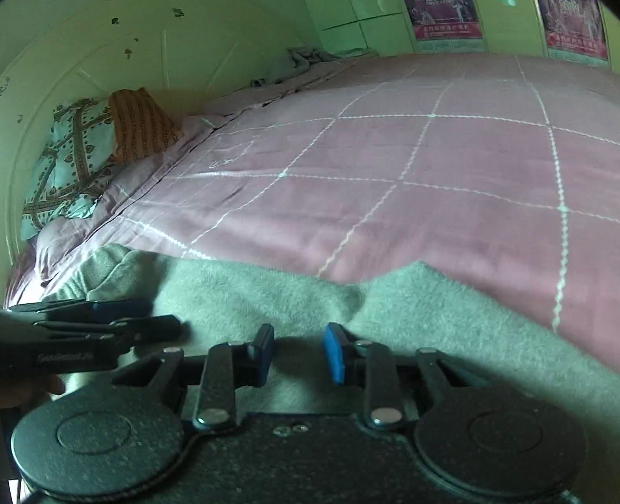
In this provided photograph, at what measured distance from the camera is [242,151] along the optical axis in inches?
19.78

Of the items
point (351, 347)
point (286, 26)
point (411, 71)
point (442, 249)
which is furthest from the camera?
point (286, 26)

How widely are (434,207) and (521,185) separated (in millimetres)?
94

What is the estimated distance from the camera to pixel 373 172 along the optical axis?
0.300 metres

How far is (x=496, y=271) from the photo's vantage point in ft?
0.530

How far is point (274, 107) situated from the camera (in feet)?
2.221

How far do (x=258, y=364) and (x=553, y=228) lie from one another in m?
0.226

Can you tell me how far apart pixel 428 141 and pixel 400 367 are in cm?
30.9

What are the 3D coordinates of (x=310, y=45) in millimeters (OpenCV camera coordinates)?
(10, -1260, 1467)

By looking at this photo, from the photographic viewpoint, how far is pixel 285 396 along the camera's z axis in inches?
4.84

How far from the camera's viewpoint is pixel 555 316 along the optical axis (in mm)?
123

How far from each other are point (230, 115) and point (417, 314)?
79.1 centimetres

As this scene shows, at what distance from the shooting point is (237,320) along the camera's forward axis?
15.9 centimetres

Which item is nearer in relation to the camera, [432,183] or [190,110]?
[432,183]

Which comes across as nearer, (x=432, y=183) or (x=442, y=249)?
(x=442, y=249)

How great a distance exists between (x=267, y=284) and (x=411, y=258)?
0.099 m

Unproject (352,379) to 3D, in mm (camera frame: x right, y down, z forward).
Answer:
(16, 46, 98)

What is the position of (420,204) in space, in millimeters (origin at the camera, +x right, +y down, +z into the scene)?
(95, -42, 238)

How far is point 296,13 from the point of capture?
1332 mm

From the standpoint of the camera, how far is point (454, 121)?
0.337 m

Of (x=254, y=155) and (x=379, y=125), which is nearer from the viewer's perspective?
(x=379, y=125)

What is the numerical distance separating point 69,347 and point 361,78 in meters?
0.813

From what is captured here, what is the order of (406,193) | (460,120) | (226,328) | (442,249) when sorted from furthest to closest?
(460,120), (406,193), (442,249), (226,328)
